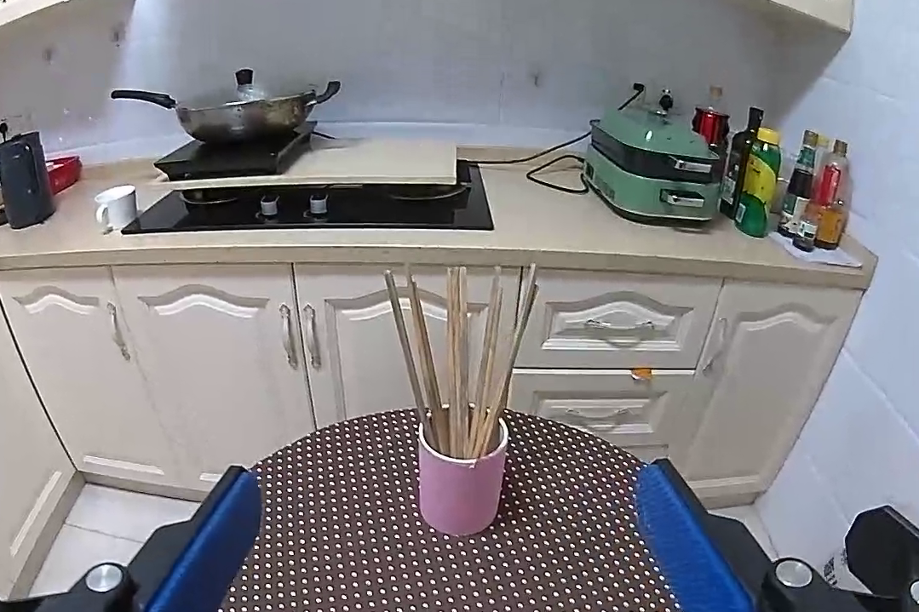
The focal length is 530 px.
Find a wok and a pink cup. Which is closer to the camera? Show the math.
Wok: at (249, 111), depth ≈ 90.3 cm
Pink cup: at (463, 486), depth ≈ 44.1 cm
Comparison: 44.1 < 90.3
Closer: pink cup
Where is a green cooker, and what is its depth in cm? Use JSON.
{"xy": [655, 175], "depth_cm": 92.1}
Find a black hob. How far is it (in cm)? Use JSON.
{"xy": [309, 209], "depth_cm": 94.7}
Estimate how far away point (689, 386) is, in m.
1.027
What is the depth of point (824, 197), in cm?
91.8
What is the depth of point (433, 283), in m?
0.894
